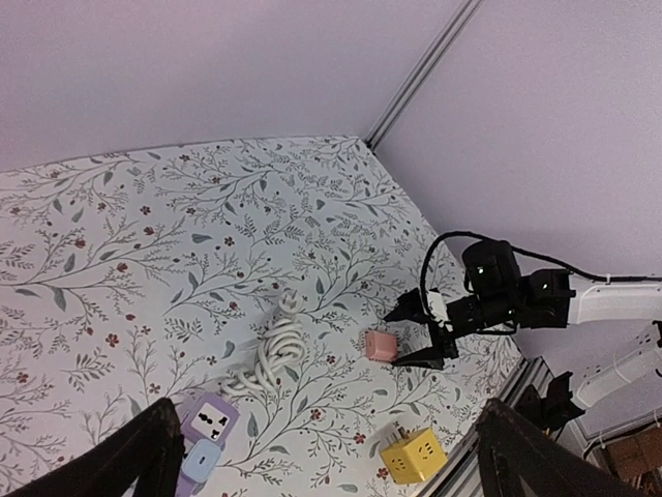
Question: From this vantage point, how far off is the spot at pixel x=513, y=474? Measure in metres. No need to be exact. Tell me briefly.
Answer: The spot at pixel x=513, y=474 sits 0.07 metres from the camera.

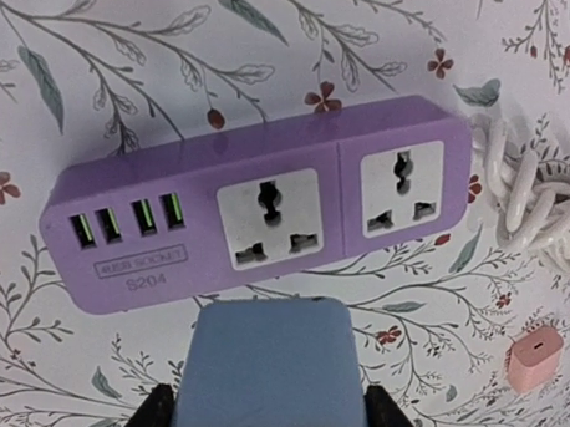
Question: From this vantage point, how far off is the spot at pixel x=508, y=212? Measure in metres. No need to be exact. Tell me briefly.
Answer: The spot at pixel x=508, y=212 sits 0.18 metres from the camera.

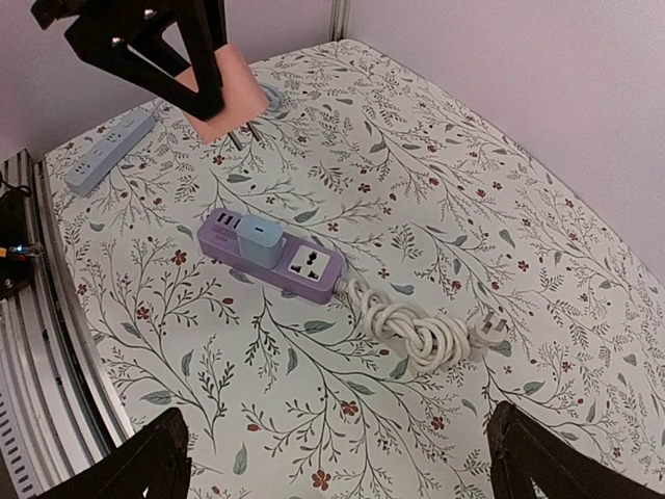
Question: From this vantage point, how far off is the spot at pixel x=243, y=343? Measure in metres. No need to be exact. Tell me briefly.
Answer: The spot at pixel x=243, y=343 sits 0.33 metres from the camera.

